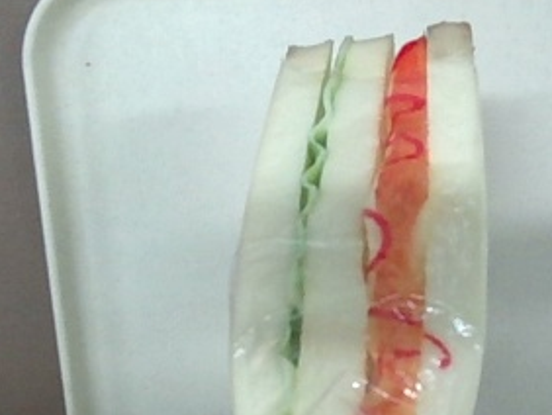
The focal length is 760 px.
What distance is point (x=415, y=384) from the camera at, in mm? Answer in JSON.
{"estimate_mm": 124}
Depth to point (x=320, y=198), please. Give it in mm. Answer in JSON.
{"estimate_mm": 145}
camera to the sandwich located at (x=359, y=363) distance pls
Give it in mm. Answer in JSON.
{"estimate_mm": 126}
Which of point (x=286, y=28) and point (x=345, y=296) is at the front, depth-wise? Answer in JSON.
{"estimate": "point (x=345, y=296)"}
Of point (x=102, y=208) and point (x=345, y=388), which is a longer way from the camera? Answer in JSON.
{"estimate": "point (x=102, y=208)"}
From where this photo was taken, how far away is point (x=410, y=141), in mm? Answer in JSON.
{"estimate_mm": 150}
Find the distance between point (x=345, y=296) and the sandwich located at (x=359, y=363). Give it in mm. Answer in JSON.
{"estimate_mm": 12}
